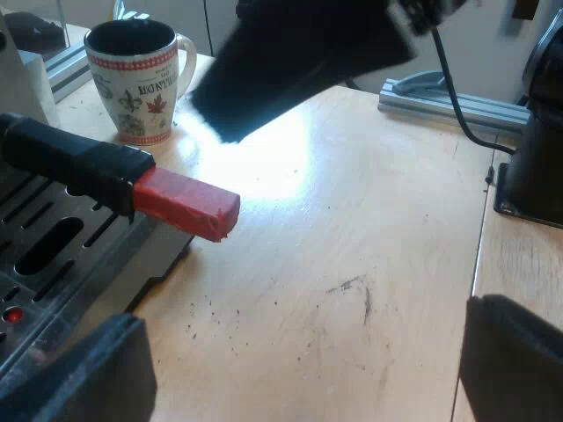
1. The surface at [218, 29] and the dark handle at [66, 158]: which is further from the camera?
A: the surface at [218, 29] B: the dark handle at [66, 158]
A
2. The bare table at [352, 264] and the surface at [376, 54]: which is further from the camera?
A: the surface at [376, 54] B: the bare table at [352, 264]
B
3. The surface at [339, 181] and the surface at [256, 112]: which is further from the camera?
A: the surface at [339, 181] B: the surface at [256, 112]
A
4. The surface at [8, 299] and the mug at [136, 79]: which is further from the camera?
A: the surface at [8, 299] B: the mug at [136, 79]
B
